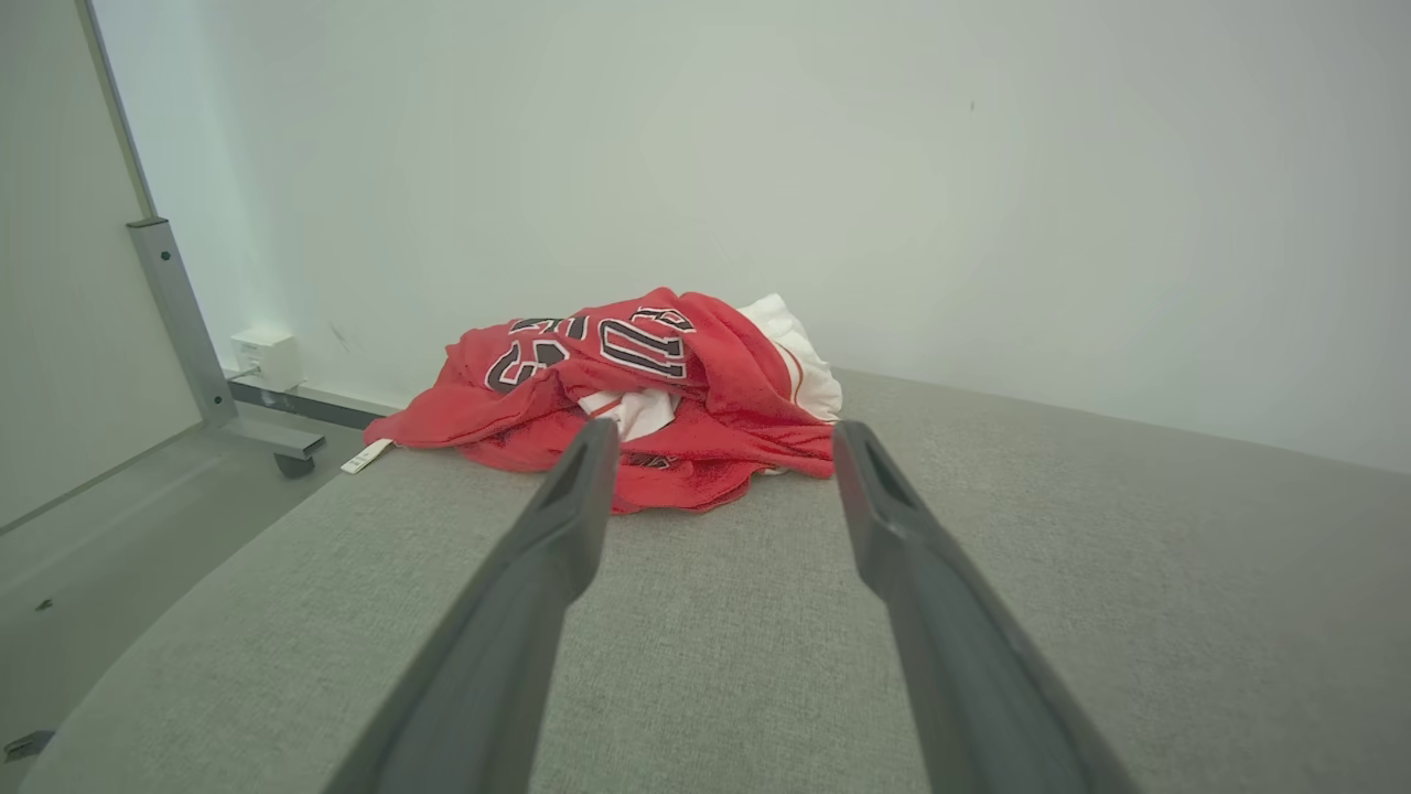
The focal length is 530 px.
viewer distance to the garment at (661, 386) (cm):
32
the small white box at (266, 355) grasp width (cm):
9
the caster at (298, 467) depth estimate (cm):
74
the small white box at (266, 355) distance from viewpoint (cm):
80
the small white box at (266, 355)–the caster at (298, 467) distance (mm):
200
